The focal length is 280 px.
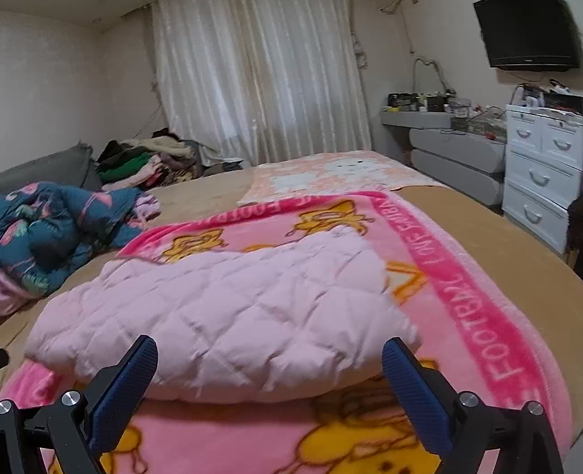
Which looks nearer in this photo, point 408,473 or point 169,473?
point 408,473

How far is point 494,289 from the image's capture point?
381 mm

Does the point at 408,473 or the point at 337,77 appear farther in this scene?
the point at 337,77

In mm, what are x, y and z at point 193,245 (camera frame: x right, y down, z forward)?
(-287, 22, 775)

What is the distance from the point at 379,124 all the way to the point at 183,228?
2693 mm

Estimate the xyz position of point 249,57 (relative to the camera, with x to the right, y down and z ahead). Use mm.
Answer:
(-393, -1869, 2421)

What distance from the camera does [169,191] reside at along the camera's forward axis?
169.2 centimetres

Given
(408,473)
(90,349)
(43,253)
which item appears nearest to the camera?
(408,473)

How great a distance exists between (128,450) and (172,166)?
245.6 centimetres

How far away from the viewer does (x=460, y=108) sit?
177.3cm

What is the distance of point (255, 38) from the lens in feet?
7.63

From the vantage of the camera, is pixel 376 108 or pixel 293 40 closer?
pixel 293 40

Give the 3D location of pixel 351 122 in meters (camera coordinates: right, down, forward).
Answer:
(0.651, -1.239, 2.769)

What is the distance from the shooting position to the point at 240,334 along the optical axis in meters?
0.28

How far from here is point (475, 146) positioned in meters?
1.38

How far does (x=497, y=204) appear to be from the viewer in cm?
129.2

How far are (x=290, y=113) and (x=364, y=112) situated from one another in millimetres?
788

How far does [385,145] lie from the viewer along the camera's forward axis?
2921 mm

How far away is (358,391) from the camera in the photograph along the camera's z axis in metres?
0.28

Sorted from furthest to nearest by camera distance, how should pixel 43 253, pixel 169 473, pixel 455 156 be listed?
pixel 455 156, pixel 43 253, pixel 169 473

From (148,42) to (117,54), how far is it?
43.1cm

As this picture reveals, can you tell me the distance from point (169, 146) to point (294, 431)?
2.65 metres

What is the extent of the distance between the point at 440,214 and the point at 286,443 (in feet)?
2.26
